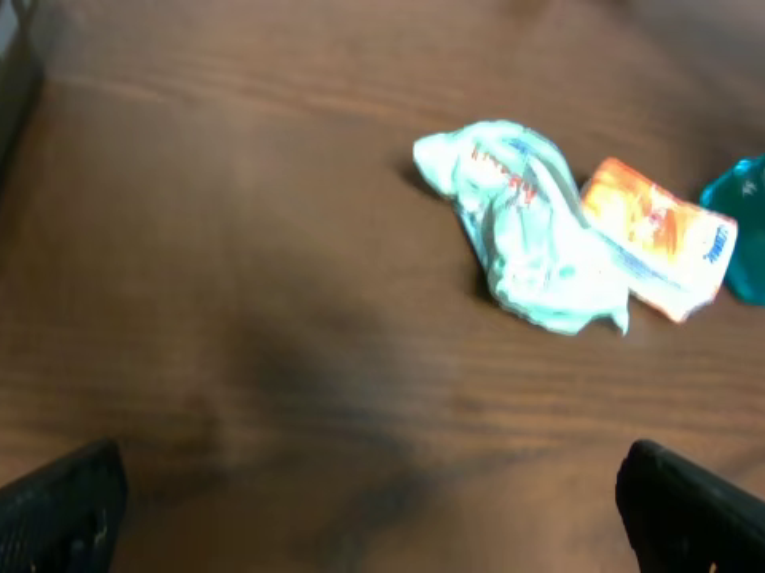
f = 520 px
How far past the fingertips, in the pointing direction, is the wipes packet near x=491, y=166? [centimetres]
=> Approximately 16cm.
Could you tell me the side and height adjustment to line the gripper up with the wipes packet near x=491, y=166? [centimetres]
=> Right: 6cm and up: 2cm.
